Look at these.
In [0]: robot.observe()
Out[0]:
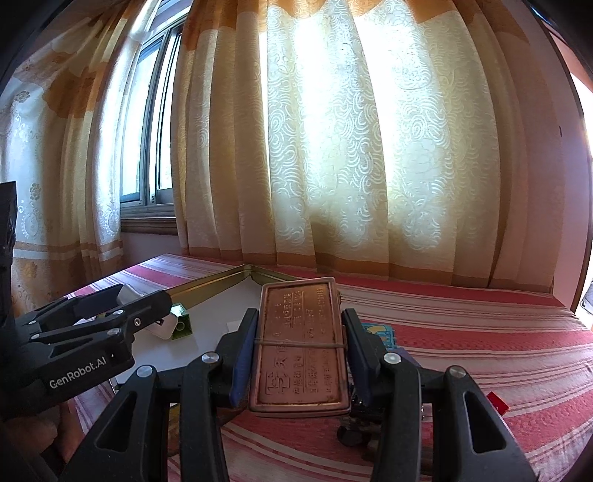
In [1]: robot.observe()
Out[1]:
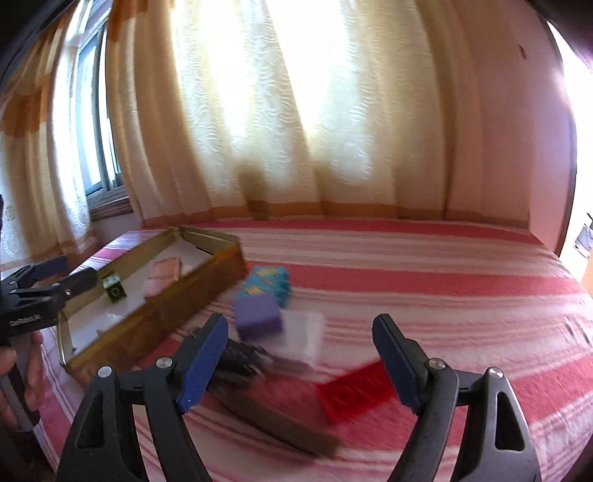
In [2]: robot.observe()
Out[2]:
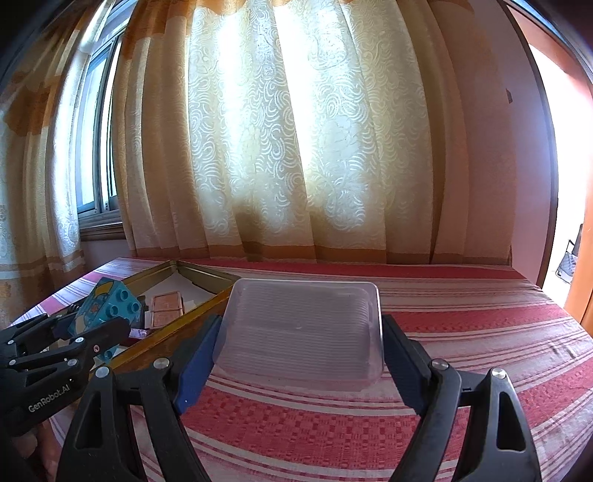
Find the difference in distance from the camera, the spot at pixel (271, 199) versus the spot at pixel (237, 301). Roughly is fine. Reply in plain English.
Estimated 34cm.

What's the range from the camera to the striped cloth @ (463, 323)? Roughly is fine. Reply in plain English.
Roughly 25cm.

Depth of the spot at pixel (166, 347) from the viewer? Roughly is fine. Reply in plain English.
Depth: 19cm.

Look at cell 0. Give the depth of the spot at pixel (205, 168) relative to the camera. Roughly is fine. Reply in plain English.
50cm from the camera.

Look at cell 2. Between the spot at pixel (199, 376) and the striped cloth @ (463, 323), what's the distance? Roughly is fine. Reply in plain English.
It's about 33cm.

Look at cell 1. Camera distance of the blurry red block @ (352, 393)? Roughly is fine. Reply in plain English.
Roughly 13cm from the viewpoint.

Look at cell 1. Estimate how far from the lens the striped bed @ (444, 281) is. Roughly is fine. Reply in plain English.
Estimated at 25cm.

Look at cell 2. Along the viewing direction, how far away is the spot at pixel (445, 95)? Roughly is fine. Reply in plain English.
I'd say 29cm.

